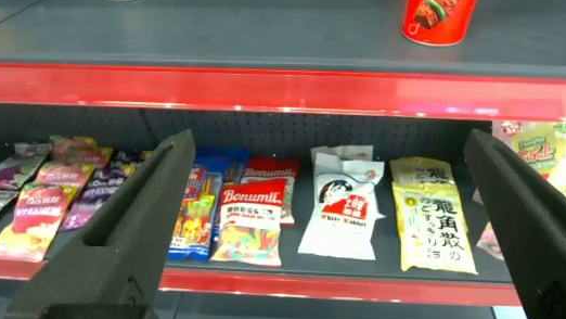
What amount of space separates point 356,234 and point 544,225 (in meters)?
0.582

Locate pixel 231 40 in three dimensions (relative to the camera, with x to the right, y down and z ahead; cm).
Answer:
(-5.2, -12.1, 36.7)

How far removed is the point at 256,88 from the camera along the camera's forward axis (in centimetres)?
33.7

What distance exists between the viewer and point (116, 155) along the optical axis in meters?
0.863

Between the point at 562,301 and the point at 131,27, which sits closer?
the point at 562,301

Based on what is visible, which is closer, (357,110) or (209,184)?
(357,110)

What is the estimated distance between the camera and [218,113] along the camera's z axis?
76.6 cm

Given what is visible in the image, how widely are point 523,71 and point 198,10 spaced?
0.361m

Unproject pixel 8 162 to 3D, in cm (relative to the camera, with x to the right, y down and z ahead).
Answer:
(-64.5, 0.6, 86.8)

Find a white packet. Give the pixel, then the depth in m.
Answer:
(341, 215), 0.655 m

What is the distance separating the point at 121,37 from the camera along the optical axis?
384 mm

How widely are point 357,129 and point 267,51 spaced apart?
45.7 centimetres

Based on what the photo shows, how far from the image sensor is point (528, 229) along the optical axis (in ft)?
0.275

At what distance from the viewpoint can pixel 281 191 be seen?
2.325ft

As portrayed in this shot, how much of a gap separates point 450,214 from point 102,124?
0.773 m

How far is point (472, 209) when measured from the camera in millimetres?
708

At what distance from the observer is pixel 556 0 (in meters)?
0.433

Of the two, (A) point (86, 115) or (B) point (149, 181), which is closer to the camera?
(B) point (149, 181)
